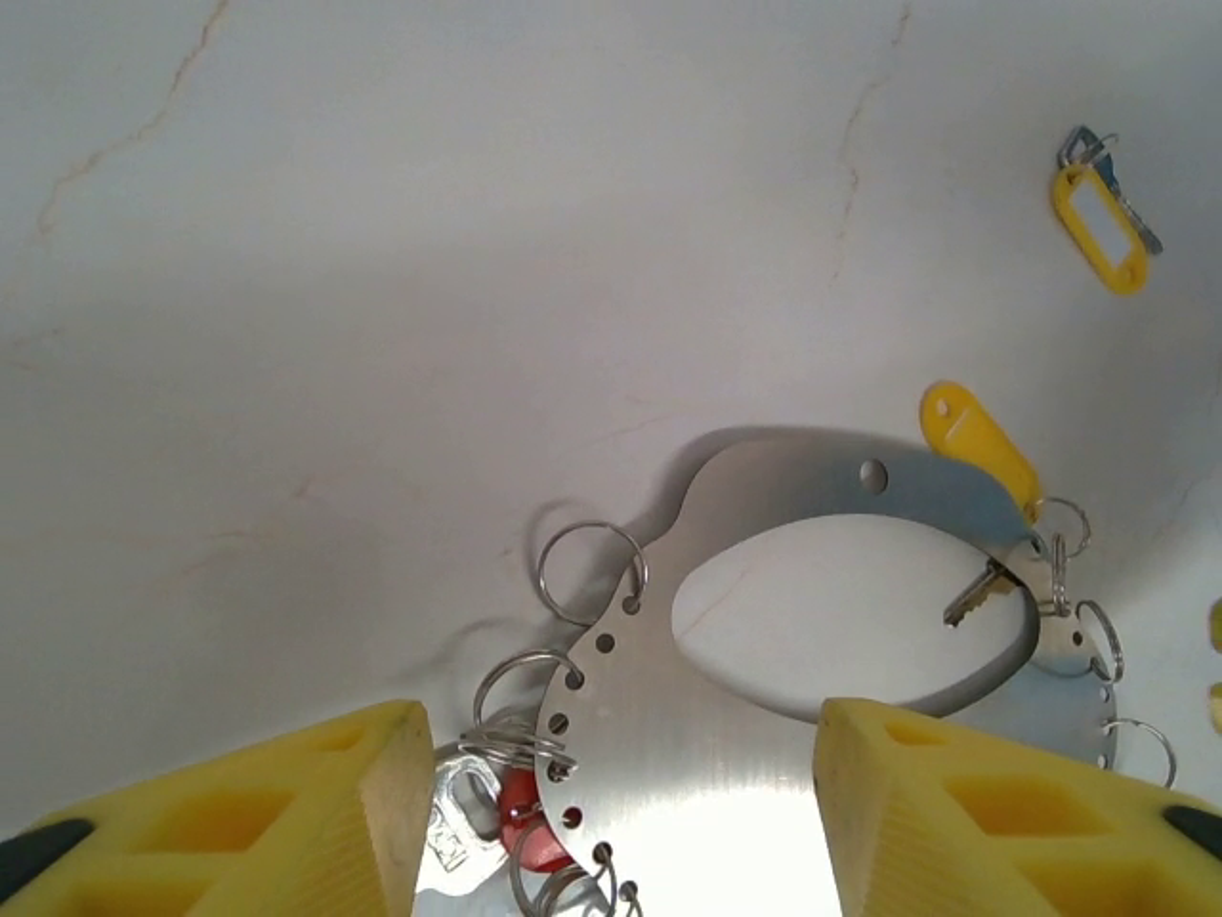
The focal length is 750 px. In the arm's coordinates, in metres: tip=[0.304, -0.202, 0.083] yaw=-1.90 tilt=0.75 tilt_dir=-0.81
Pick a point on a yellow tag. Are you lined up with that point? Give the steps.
Yellow tag: at (1089, 209)
Where the gripper would land, going straight down: (495, 688)
Error right in the image: about 0.193 m
Error up in the image: about 0.143 m
Image right, in the arm's axes = (cos(yaw), sin(yaw)) = (cos(-1.90), sin(-1.90)) = (-0.323, -0.946)
Image up, in the arm's axes = (-sin(yaw), cos(yaw)) = (0.946, -0.323)
Move = error right * image right + error up * image up = 0.193 * (-0.323, -0.946) + 0.143 * (0.946, -0.323) = (0.073, -0.229) m
New position = tip + move = (0.304, -0.202) + (0.073, -0.229) = (0.377, -0.431) m
Length of the move = sqrt(0.073^2 + (-0.229)^2) = 0.240 m
Lined up (within 0.02 m)? 0.240 >= 0.02, so no
